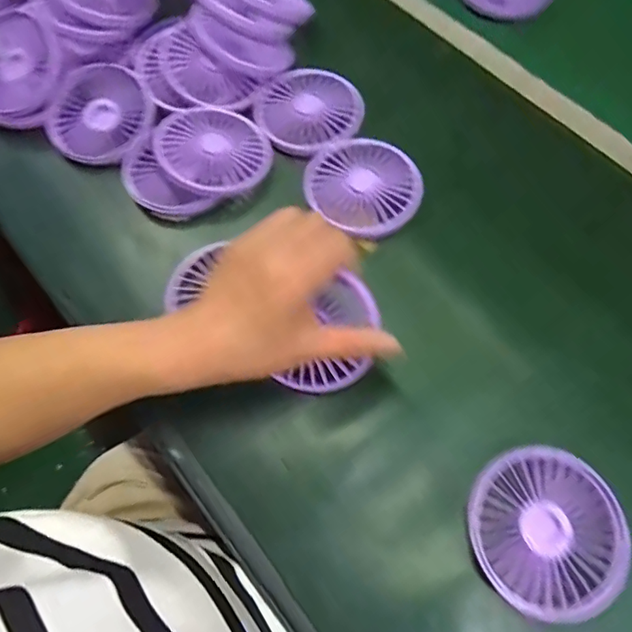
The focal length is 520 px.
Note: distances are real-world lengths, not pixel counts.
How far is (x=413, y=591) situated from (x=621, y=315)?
9.59 inches

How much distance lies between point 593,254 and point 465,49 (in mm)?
214

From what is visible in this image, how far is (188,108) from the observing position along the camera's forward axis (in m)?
0.427

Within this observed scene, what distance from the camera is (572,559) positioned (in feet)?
0.967

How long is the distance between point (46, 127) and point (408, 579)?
45.0cm

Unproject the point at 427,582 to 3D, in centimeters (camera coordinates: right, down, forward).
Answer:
(6.6, 15.8, 30.9)

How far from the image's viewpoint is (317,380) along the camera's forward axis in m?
0.341

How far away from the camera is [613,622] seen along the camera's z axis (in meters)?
0.322

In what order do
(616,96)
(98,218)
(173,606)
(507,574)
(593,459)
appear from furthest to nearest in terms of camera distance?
(616,96) → (98,218) → (593,459) → (507,574) → (173,606)

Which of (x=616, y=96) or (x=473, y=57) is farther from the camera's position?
(x=616, y=96)

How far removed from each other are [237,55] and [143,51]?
86 millimetres

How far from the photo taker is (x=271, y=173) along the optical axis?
1.362 feet

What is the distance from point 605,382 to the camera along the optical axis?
37.8cm

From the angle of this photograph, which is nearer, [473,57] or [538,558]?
[538,558]

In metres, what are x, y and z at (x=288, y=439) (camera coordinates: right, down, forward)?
(-0.019, 0.084, 0.353)

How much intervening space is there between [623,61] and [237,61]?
393 millimetres

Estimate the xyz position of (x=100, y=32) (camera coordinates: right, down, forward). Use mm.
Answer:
(-190, -251, 458)

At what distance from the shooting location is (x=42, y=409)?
30.5 centimetres

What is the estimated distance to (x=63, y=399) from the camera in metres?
0.304

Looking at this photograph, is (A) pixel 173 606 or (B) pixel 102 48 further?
(B) pixel 102 48

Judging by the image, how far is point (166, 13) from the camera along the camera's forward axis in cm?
47.1

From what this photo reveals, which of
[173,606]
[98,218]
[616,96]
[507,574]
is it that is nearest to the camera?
[173,606]

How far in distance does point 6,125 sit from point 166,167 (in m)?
0.163
